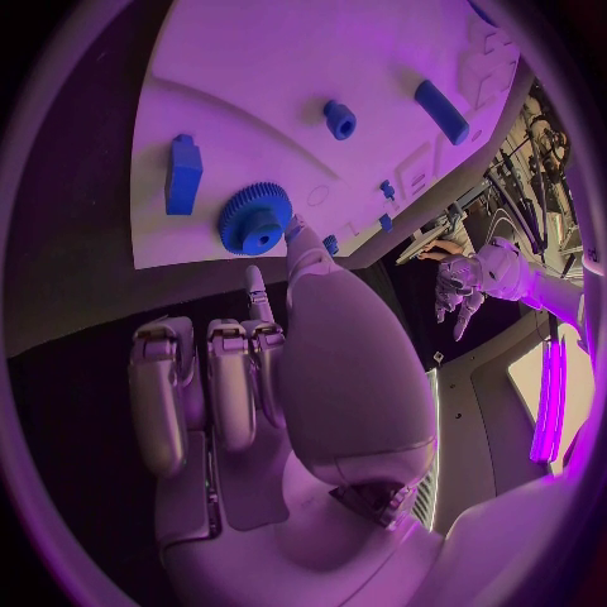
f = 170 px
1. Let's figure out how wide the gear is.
5.4 centimeters
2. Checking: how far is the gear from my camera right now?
10.6 centimeters
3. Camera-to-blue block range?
4.9 centimeters
